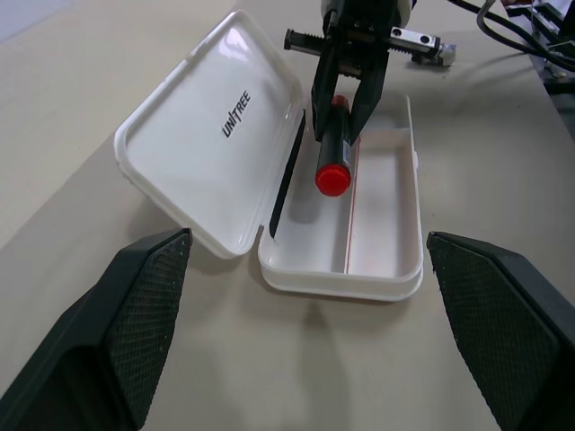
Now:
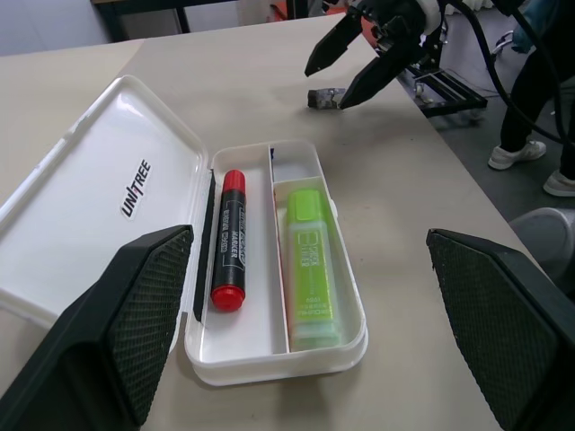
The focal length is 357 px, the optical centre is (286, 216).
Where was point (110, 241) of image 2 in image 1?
[210, 153]
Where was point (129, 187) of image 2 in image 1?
[231, 112]
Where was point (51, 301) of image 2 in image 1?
[166, 189]
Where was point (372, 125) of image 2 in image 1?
[476, 85]
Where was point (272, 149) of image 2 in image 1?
hidden
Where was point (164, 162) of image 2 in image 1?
[263, 96]
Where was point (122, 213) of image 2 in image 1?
[222, 133]
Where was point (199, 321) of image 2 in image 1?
[272, 236]
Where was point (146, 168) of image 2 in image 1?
[247, 98]
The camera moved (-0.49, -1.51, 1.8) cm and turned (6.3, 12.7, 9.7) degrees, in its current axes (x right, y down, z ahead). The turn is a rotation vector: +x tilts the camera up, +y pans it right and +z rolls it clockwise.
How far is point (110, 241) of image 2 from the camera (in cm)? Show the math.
Match in image 1: (210, 153)
Lens distortion: small
Without the rotation = (210, 153) rotated by (-6.3, -12.7, -9.7) degrees = (116, 211)
Parallax in y = 211 - 241 = -30 px
Pixels from centre = 211 - 216 = -5 px
Depth = (focal length * move down - pixels from centre * move ahead) / parallax = (357 * (-1.51) - (-5) * 1.8) / (-30) = (-539.07 - (-9)) / (-30) = -530.07 / (-30) = 17.7 cm
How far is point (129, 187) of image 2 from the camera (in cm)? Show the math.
Match in image 1: (231, 112)
Lens distortion: small
Without the rotation = (231, 112) rotated by (-6.3, -12.7, -9.7) degrees = (134, 166)
Parallax in y = 166 - 187 = -21 px
Pixels from centre = 166 - 216 = -50 px
Depth = (focal length * move down - pixels from centre * move ahead) / parallax = (357 * (-1.51) - (-50) * 1.8) / (-21) = (-539.07 - (-90)) / (-21) = -449.07 / (-21) = 21.4 cm
